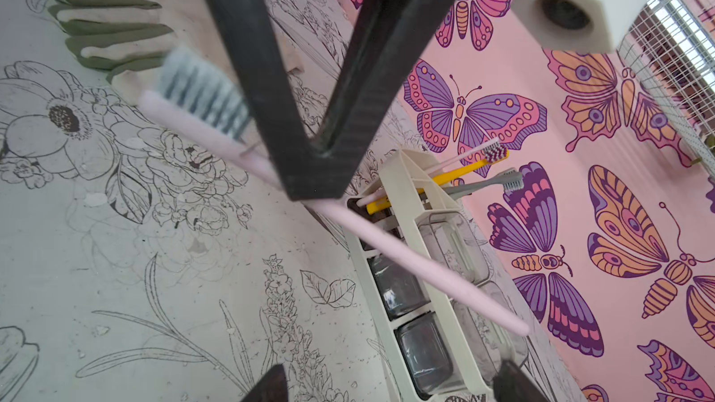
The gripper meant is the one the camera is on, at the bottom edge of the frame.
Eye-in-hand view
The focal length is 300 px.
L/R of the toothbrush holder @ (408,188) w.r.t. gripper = right
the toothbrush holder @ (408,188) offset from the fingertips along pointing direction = 0.211 m
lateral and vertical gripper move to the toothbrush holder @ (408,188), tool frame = right 0.013 m / down 0.028 m
